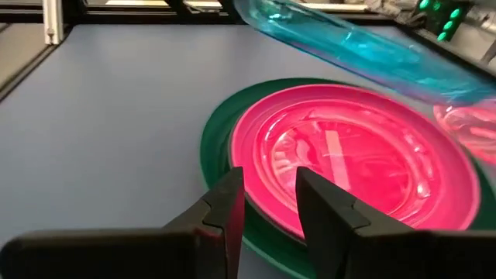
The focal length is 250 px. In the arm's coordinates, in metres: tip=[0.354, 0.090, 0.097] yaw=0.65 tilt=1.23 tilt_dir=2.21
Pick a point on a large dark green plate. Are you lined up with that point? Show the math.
Large dark green plate: at (283, 252)
Going straight down, the gripper lands at: (265, 257)
Error right in the image ≈ 0.012 m
Error up in the image ≈ 0.004 m
Image right, in the arm's axes = (cos(yaw), sin(yaw)) = (cos(0.65), sin(0.65)) = (0.796, 0.605)
Image up, in the arm's axes = (-sin(yaw), cos(yaw)) = (-0.605, 0.796)
Move = error right · image right + error up · image up = 0.012 · (0.796, 0.605) + 0.004 · (-0.605, 0.796) = (0.007, 0.010) m
Goal = tip + move = (0.354, 0.090) + (0.007, 0.010) = (0.361, 0.100) m
Distance to move = √(0.007² + 0.010²) = 0.012 m
Lined up (within 0.02 m)? 0.012 < 0.02, so yes
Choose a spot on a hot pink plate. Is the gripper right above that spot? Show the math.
Hot pink plate: at (329, 128)
Going straight down, the gripper lands at: (265, 257)
Error right in the image ≈ 0.074 m
Error up in the image ≈ 0.135 m
Image right, in the arm's axes = (cos(yaw), sin(yaw)) = (cos(0.65), sin(0.65)) = (0.796, 0.605)
Image up, in the arm's axes = (-sin(yaw), cos(yaw)) = (-0.605, 0.796)
Move = error right · image right + error up · image up = 0.074 · (0.796, 0.605) + 0.135 · (-0.605, 0.796) = (-0.023, 0.152) m
Goal = tip + move = (0.354, 0.090) + (-0.023, 0.152) = (0.331, 0.242) m
Distance to move = √((-0.023)² + 0.152²) = 0.154 m
Lined up (within 0.02 m)? 0.154 ≥ 0.02, so no
